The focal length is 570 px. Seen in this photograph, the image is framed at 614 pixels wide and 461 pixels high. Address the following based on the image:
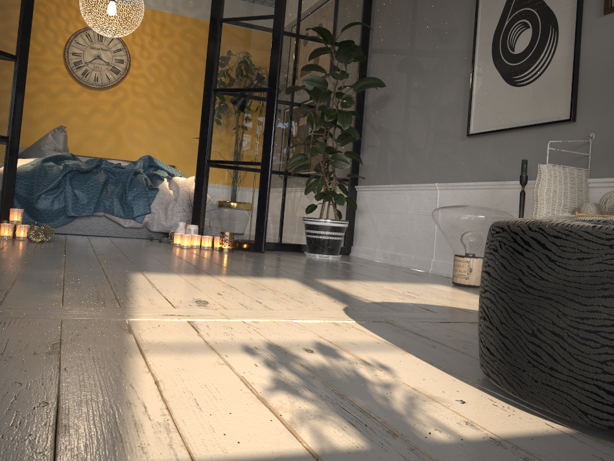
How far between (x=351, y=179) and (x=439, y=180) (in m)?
1.18

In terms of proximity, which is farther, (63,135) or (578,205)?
(63,135)

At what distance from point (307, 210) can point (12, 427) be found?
3714 mm

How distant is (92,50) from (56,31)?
1.42 feet

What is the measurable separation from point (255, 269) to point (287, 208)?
5.54 feet

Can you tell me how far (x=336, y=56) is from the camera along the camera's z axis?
167 inches

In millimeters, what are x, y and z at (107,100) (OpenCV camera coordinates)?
(-2343, -1523, 6605)

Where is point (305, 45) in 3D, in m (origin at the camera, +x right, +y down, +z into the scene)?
(-0.02, -1.54, 4.70)

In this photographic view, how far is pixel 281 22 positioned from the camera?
4.15 metres

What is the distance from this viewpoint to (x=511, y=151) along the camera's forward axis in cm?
325

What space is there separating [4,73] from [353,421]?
3779mm

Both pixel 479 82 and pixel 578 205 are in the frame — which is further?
pixel 479 82

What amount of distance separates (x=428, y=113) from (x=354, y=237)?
4.40ft

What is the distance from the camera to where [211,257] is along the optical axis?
3584mm

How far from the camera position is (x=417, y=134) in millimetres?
4138

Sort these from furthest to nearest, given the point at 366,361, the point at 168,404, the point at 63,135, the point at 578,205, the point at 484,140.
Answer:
the point at 63,135
the point at 484,140
the point at 578,205
the point at 366,361
the point at 168,404

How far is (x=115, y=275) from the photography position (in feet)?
7.77

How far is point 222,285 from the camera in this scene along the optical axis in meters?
2.34

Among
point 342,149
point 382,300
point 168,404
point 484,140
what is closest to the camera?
point 168,404

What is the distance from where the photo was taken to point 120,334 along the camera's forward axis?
135cm

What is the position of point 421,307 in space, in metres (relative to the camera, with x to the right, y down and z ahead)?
(0.43, 0.29, 2.21)

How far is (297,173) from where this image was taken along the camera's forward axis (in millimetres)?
4737

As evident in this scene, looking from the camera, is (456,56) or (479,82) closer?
(479,82)
